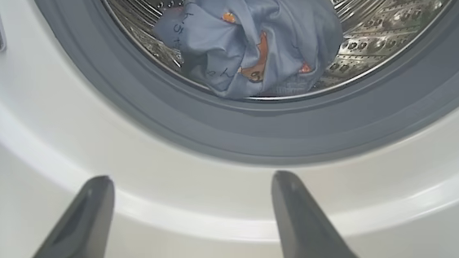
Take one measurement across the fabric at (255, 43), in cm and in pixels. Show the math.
True size ≈ 15.9 cm
Endpoints: (165, 43), (340, 43)
Size in the image = 340 - 165 = 175 px
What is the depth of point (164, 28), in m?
0.33
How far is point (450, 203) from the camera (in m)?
0.31
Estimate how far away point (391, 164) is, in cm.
30.9
